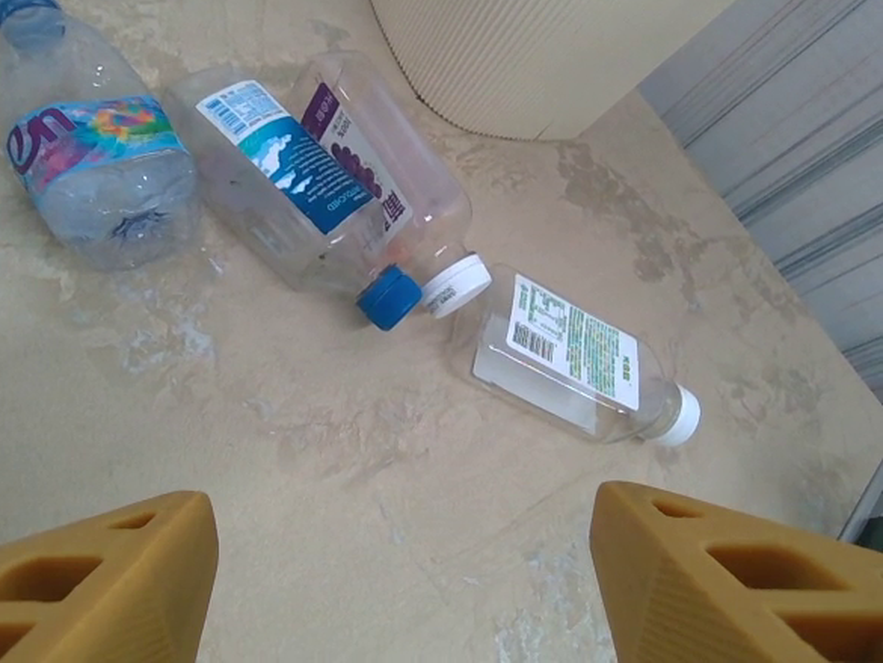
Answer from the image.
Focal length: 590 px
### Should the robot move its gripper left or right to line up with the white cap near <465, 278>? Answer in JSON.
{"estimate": "right"}

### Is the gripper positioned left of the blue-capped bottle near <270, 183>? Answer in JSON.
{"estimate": false}

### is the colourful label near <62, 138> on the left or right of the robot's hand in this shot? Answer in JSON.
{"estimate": "left"}

